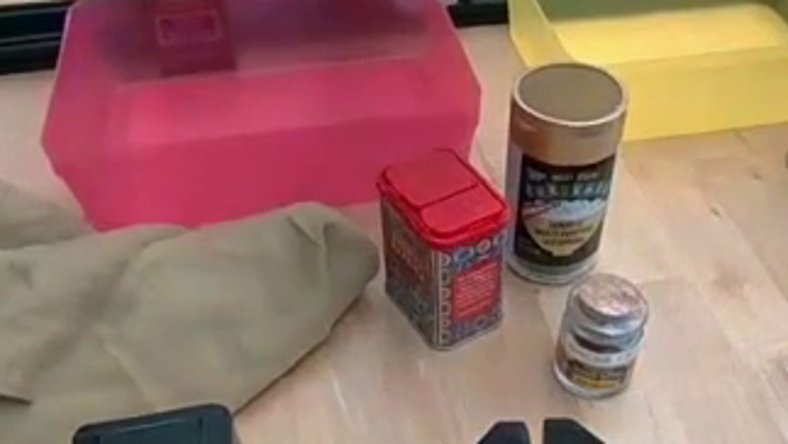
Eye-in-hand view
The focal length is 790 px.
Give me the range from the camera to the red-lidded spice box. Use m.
about 0.381 m
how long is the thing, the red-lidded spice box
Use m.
about 0.100 m
